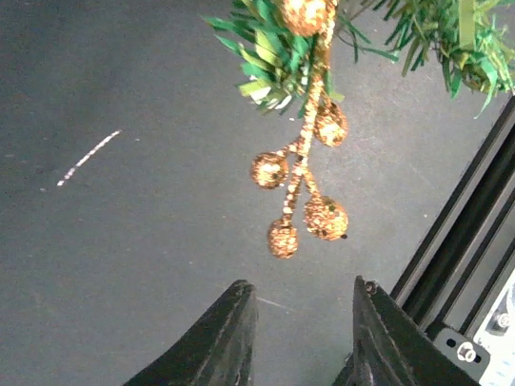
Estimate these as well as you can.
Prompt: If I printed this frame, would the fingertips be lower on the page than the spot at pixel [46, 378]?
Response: No.

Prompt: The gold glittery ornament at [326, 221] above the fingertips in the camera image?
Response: Yes.

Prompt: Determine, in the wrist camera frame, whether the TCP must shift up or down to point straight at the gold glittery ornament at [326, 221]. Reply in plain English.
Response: Head up to aim at the gold glittery ornament at [326, 221].

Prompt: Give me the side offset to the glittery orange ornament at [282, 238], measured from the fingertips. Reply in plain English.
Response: 0.6 centimeters left, roughly.

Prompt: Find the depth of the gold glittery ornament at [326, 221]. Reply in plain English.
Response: Close to 7.5 centimeters.

